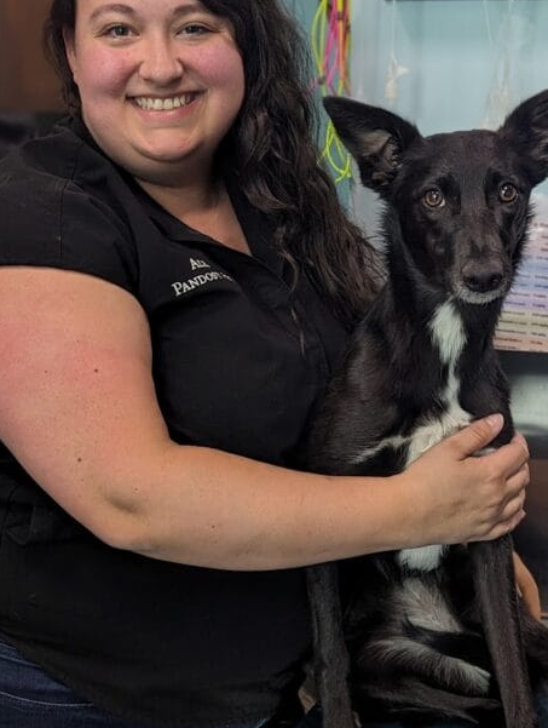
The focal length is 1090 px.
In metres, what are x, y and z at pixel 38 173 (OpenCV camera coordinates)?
(-0.22, -0.18, 1.02)

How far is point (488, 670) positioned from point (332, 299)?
1.52ft

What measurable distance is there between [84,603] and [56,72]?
1.99ft

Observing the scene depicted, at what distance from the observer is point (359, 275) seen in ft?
4.48

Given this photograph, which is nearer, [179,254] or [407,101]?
[179,254]

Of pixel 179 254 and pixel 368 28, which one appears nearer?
pixel 179 254

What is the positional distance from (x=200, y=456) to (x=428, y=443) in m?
0.31

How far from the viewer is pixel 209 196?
48.8 inches

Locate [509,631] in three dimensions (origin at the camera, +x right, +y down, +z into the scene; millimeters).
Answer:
(245, 277, 1131)

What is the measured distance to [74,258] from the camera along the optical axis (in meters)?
0.95

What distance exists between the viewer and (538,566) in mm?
1512

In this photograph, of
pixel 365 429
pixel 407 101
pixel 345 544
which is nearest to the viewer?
pixel 345 544

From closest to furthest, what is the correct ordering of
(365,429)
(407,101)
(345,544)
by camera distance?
(345,544) → (365,429) → (407,101)

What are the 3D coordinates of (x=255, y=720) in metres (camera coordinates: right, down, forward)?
(-0.02, 0.37, 1.16)

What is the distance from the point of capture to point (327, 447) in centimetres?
117

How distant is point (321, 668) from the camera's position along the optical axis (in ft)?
3.76

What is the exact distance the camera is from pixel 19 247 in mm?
947

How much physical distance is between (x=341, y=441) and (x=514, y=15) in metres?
0.73

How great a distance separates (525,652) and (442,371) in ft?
1.03

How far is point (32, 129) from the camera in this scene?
3705 mm

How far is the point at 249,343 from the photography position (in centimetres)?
110

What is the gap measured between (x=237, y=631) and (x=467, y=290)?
1.41 ft
